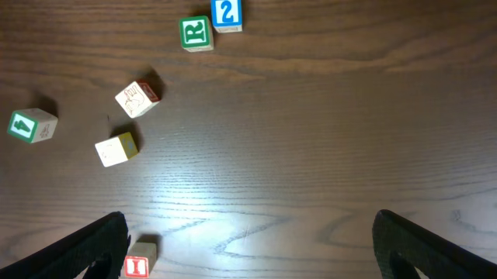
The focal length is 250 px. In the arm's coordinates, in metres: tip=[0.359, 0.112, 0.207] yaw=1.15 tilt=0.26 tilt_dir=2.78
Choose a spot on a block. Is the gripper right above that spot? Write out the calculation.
Block: at (33, 123)
Spot straight below the gripper: (249, 137)
Gap right in the image ~ -0.243 m
Gap up in the image ~ 0.018 m
Image right, in the arm's axes = (cos(yaw), sin(yaw)) = (cos(1.15), sin(1.15)) = (0.408, 0.913)
Image up, in the arm's axes = (-sin(yaw), cos(yaw)) = (-0.913, 0.408)
Move = gap right * image right + gap up * image up = -0.243 * (0.408, 0.913) + 0.018 * (-0.913, 0.408) = (-0.116, -0.215) m
New position = tip + move = (0.359, 0.112) + (-0.116, -0.215) = (0.243, -0.103) m
Distance to move = sqrt((-0.116)**2 + (-0.215)**2) = 0.244 m
Lined up (within 0.02 m)? 0.244 >= 0.02, so no
